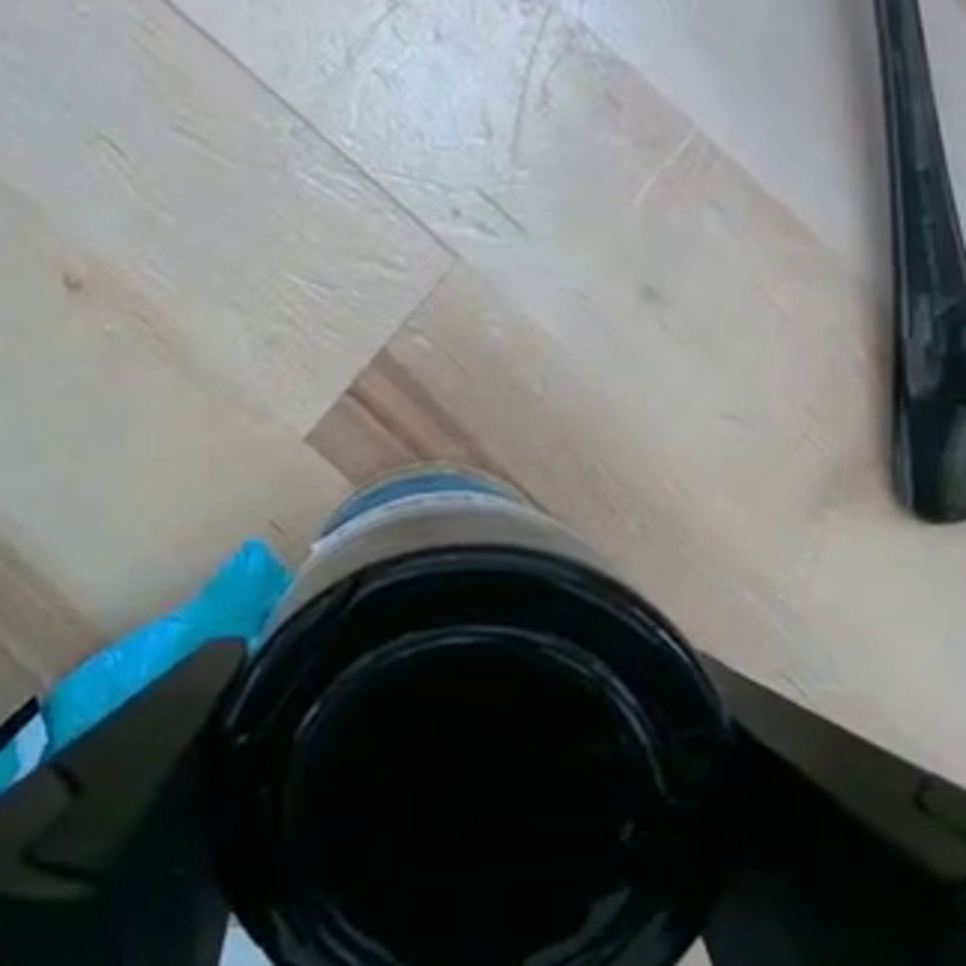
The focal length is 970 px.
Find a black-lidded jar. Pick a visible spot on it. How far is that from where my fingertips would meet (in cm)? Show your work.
Where the fingertips would meet: pixel (460, 687), depth ≈ 10.9 cm
Black-lidded jar: pixel (468, 737), depth ≈ 7.9 cm
Ahead = object depth - fingertip depth = 7.9 - 10.9 = -3.0 cm
Right of the fingertips ≈ -0.2 cm
Down from the fingertips ≈ -0.1 cm
Straight-line distance = sqrt(ahead^2 + right^2 + down^2) = sqrt((-3.0)^2 + (-0.2)^2 + (-0.1)^2) = 3.0 cm
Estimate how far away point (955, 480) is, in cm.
17.2
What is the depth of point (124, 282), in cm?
17.8
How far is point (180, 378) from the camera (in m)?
0.18
